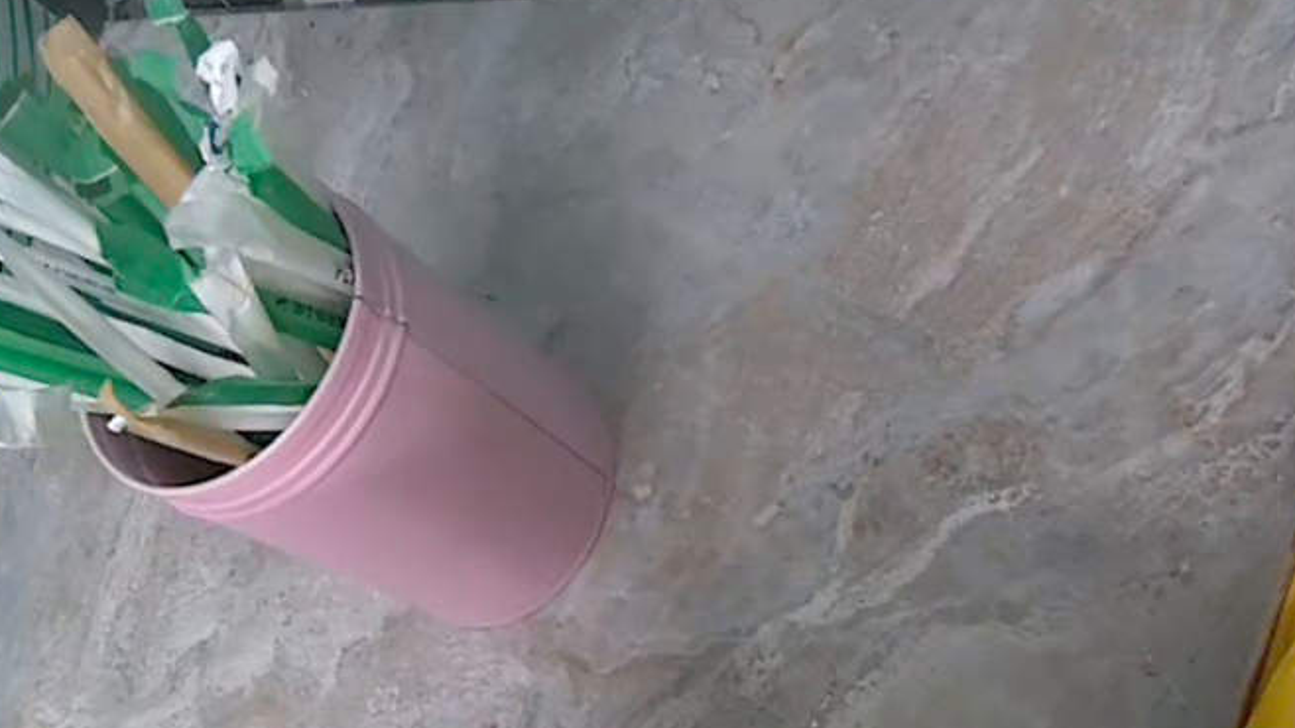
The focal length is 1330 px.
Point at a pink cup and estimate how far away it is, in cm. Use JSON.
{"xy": [431, 483], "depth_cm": 43.4}
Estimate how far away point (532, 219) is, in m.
0.567
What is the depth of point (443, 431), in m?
0.426
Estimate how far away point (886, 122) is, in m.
0.518
